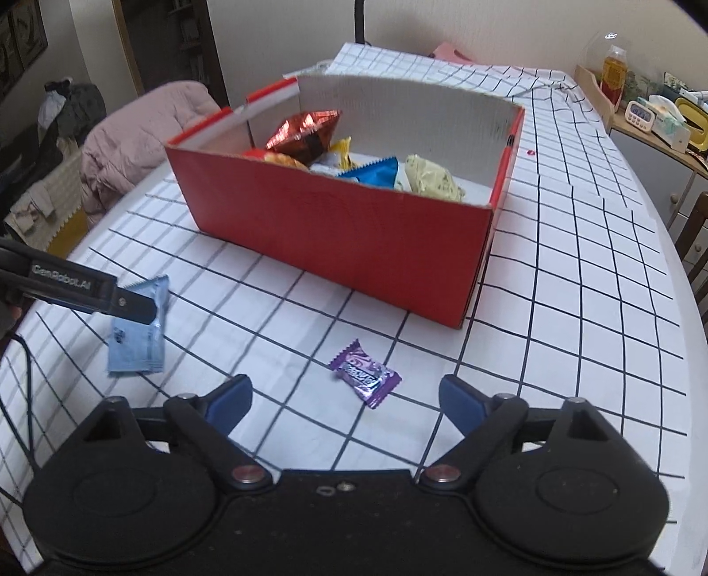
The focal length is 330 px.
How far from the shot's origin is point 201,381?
0.714 feet

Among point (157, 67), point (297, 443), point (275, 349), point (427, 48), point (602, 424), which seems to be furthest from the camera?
point (157, 67)

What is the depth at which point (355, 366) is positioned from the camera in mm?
207

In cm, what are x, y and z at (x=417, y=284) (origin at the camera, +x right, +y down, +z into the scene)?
(4.5, -1.1, 21.3)

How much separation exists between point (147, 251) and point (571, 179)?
0.543 m

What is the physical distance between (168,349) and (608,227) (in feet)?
1.541

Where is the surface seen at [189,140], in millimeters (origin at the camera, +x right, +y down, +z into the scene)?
(-150, -152, 259)

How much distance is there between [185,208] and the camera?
358mm

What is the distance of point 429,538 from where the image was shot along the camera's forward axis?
0.041 meters

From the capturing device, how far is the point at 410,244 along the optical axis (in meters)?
0.185

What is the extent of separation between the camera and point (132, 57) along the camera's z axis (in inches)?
51.19

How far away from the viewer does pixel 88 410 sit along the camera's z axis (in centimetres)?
20.1

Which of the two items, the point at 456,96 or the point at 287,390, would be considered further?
the point at 456,96

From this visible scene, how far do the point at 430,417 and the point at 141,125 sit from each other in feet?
3.704

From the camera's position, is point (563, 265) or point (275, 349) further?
point (563, 265)

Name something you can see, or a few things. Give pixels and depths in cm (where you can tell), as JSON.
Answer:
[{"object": "small purple candy", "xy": [365, 372], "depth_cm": 20.6}, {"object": "cluttered shelf", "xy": [655, 115]}, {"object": "red cardboard box", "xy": [336, 226], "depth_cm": 20.5}, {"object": "copper foil bag", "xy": [305, 133], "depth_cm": 30.3}]

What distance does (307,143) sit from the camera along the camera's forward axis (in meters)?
0.315

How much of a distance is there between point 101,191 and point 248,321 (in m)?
1.006
